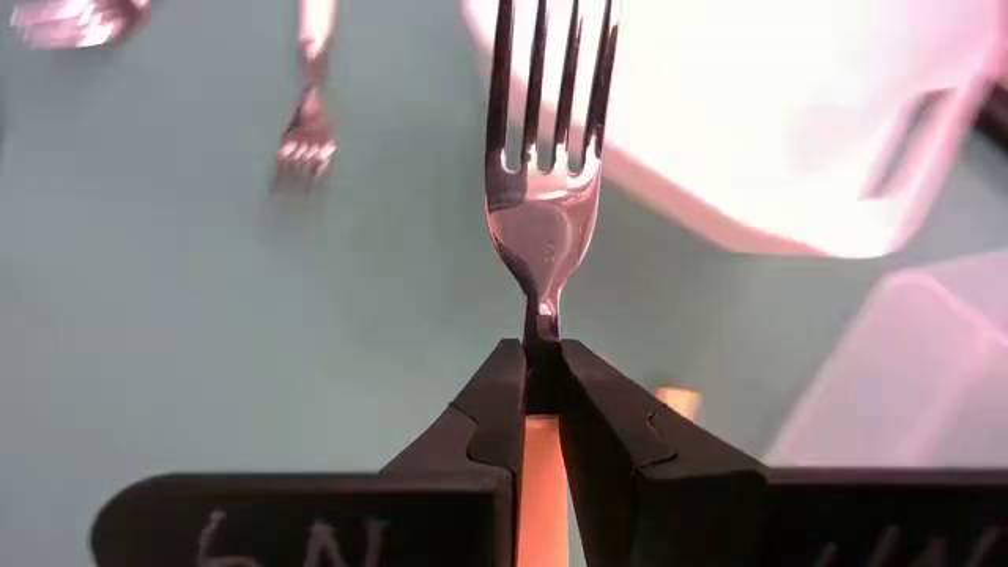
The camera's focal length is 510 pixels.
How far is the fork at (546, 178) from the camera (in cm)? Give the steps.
Actual span ≈ 2.3 cm
Endpoints: (486, 172), (599, 185)
Span in pixels = √((599 - 486)² + (185 - 172)²) = 114 px
Distance from the camera = focal length · actual span / span in pixels = 510 · 2.3 / 114 = 10.3 cm
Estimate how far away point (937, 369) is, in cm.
29.1
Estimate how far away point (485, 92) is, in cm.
27.5
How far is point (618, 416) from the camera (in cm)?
7.2
